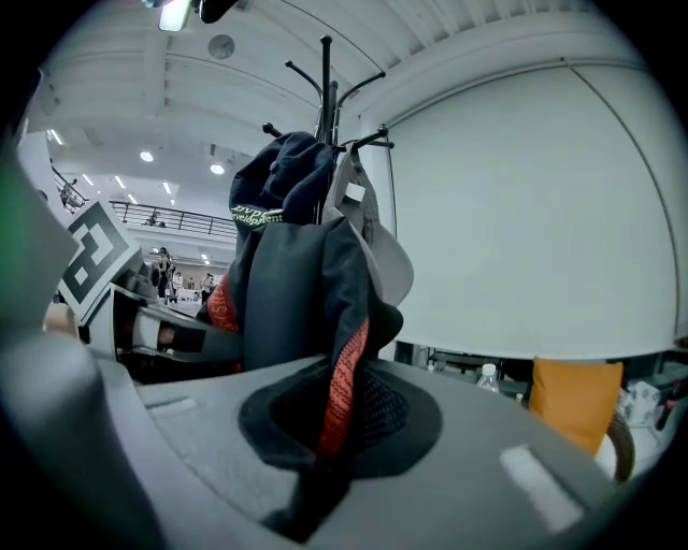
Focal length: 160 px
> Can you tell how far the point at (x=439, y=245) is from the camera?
It's 86.2 centimetres away.
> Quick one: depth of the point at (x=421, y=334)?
Somewhere near 88.7 centimetres.
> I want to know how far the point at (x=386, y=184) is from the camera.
113.9 centimetres from the camera.
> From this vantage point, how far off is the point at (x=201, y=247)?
Looks like 496.7 centimetres.
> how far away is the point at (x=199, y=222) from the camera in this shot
Approximately 474.3 centimetres.
